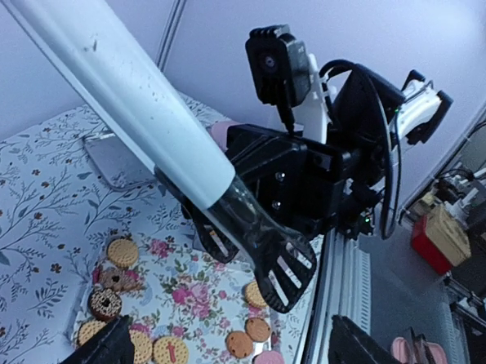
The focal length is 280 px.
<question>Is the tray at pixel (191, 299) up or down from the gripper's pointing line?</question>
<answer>Down</answer>
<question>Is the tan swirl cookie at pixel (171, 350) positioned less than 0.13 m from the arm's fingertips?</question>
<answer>No</answer>
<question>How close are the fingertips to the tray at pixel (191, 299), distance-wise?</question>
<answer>~12.9 in</answer>
